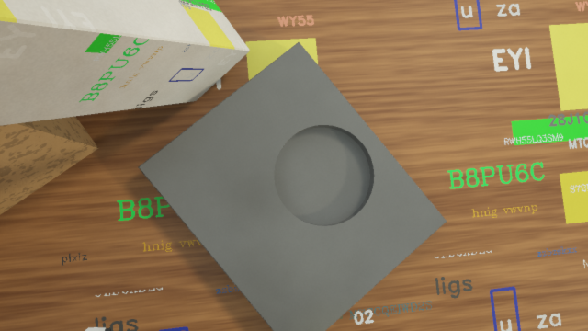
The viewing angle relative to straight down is 7 degrees.
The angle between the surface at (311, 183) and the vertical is 90 degrees.
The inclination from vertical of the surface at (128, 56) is 0 degrees.
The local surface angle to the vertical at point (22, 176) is 0 degrees.
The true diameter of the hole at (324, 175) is 0.05 m.
